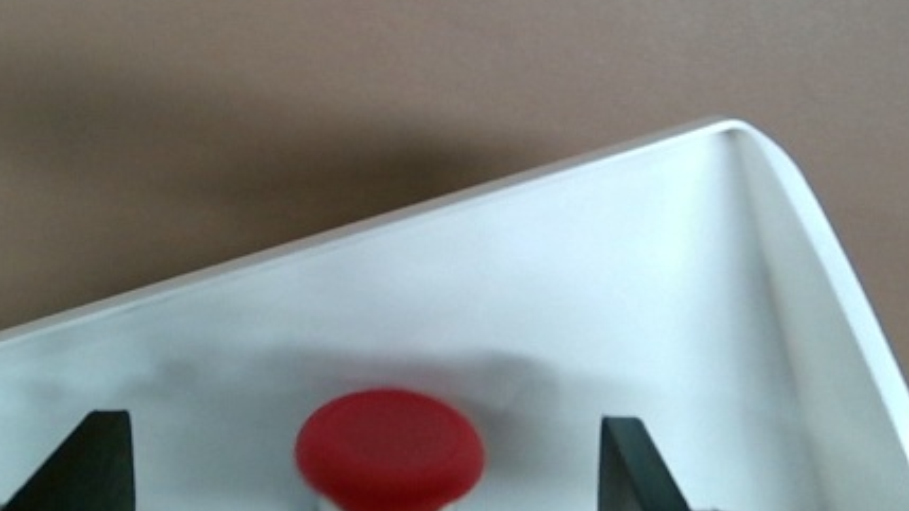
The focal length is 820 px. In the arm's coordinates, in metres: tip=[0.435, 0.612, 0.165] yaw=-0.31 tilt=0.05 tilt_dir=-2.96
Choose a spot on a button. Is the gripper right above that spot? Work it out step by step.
Button: at (386, 463)
Spot straight below the gripper: (383, 400)
Error right in the picture ≈ 0.002 m
Error up in the picture ≈ -0.007 m
Picture right, in the arm's axes = (cos(yaw), sin(yaw)) = (cos(-0.31), sin(-0.31)) = (0.952, -0.305)
Picture up, in the arm's axes = (-sin(yaw), cos(yaw)) = (0.305, 0.952)
Move = error right * picture right + error up * picture up = 0.002 * (0.952, -0.305) + (-0.007) * (0.305, 0.952) = (0.000, -0.007) m
Target = tip + move = (0.435, 0.612) + (0.000, -0.007) = (0.435, 0.605) m
Distance to move = sqrt(0.000^2 + (-0.007)^2) = 0.007 m
Lined up (within 0.02 m)? 0.007 < 0.02, so yes
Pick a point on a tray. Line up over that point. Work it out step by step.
Tray: at (763, 308)
Spot straight below the gripper: (383, 400)
Error right in the picture ≈ 0.087 m
Error up in the picture ≈ 0.017 m
Picture right, in the arm's axes = (cos(yaw), sin(yaw)) = (cos(-0.31), sin(-0.31)) = (0.952, -0.305)
Picture up, in the arm's axes = (-sin(yaw), cos(yaw)) = (0.305, 0.952)
Move = error right * picture right + error up * picture up = 0.087 * (0.952, -0.305) + 0.017 * (0.305, 0.952) = (0.088, -0.010) m
Target = tip + move = (0.435, 0.612) + (0.088, -0.010) = (0.523, 0.602) m
Distance to move = sqrt(0.088^2 + (-0.010)^2) = 0.089 m
Lined up already (within 0.02 m)? 0.089 >= 0.02, so no
